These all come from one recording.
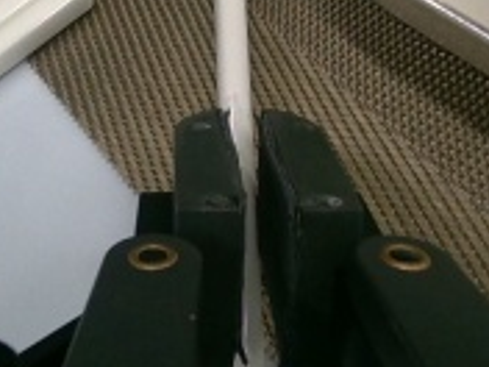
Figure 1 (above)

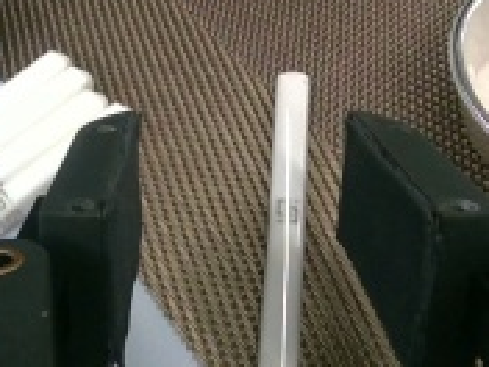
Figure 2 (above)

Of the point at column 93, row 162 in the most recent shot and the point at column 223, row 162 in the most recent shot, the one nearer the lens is the point at column 93, row 162 in the most recent shot.
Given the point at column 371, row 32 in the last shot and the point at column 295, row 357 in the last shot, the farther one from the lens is the point at column 371, row 32 in the last shot.
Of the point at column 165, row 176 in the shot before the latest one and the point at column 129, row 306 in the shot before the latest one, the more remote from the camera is the point at column 165, row 176 in the shot before the latest one.
